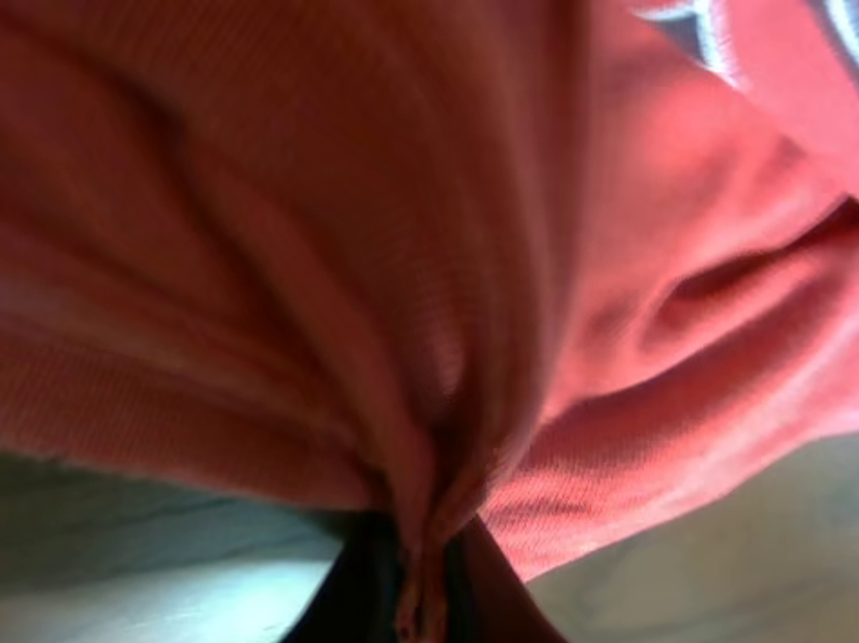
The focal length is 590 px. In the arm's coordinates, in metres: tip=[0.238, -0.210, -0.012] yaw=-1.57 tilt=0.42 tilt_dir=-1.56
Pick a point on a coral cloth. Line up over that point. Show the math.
Coral cloth: at (416, 260)
Going straight down, the gripper lands at: (404, 520)
Gap right in the image ~ 0.003 m
Gap up in the image ~ 0.044 m
Image right, in the arm's axes = (cos(yaw), sin(yaw)) = (cos(-1.57), sin(-1.57)) = (0.001, -1.000)
Image up, in the arm's axes = (-sin(yaw), cos(yaw)) = (1.000, 0.001)
Move = gap right * image right + gap up * image up = 0.003 * (0.001, -1.000) + 0.044 * (1.000, 0.001) = (0.044, -0.003) m
New position = tip + move = (0.238, -0.210) + (0.044, -0.003) = (0.282, -0.213) m
Distance to move = sqrt(0.044**2 + (-0.003)**2) = 0.044 m
Lined up before the move (within 0.02 m)? 0.044 >= 0.02, so no
